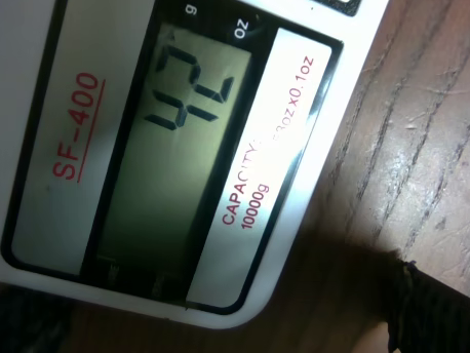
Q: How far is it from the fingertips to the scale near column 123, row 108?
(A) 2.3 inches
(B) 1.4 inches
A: A
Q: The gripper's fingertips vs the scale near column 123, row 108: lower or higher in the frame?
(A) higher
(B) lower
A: B
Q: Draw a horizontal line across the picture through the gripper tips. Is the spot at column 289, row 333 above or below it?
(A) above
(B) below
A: B
